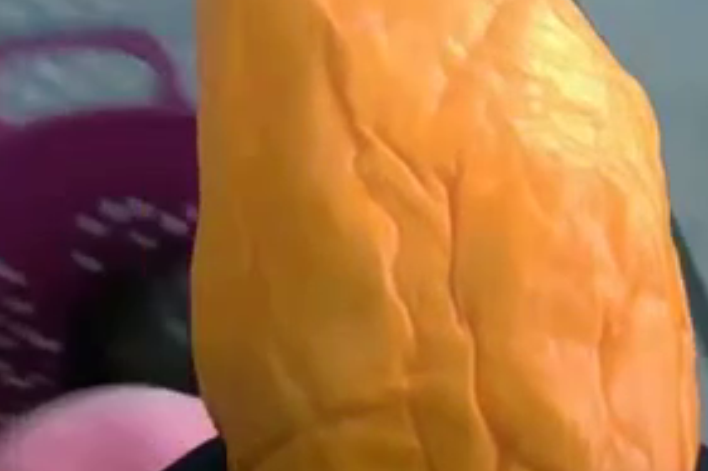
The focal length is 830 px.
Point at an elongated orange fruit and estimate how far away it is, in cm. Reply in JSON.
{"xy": [447, 351], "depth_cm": 7.2}
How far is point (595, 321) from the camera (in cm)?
7.6
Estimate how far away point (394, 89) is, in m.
0.08
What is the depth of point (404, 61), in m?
0.08
